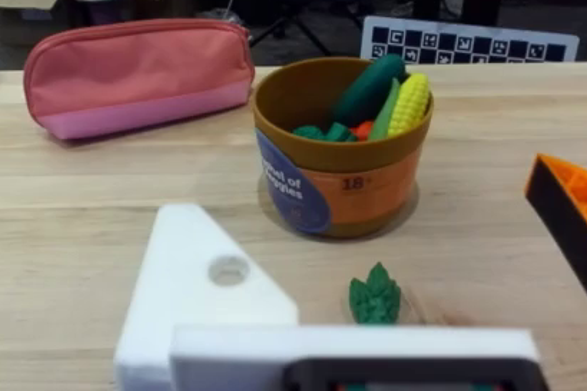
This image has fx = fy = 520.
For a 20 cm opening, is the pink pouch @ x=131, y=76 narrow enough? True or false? true
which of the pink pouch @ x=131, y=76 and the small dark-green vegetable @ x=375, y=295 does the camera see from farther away pink pouch
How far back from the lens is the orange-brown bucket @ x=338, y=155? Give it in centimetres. 36.0
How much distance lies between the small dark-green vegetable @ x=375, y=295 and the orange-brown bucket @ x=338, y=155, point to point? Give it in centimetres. 9.7
